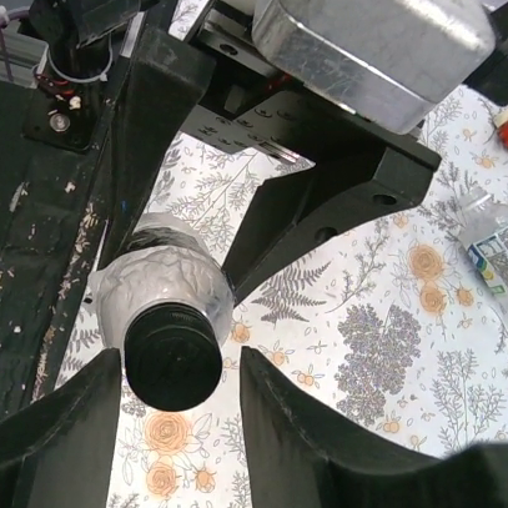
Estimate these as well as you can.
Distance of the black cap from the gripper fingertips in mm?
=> 5 mm
